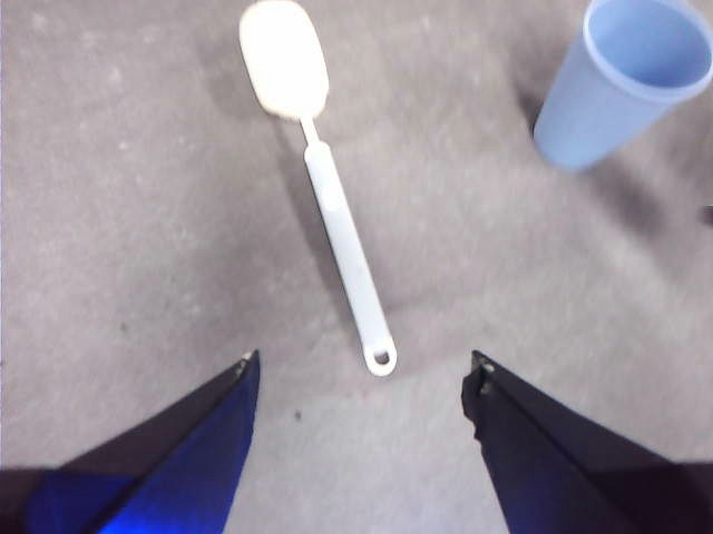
What's the overall length of the handle? Give it in cm. Round it. Number only.
=> 17
In the real world, how wide is the handle? Give it in cm. Round it. Number only.
=> 2
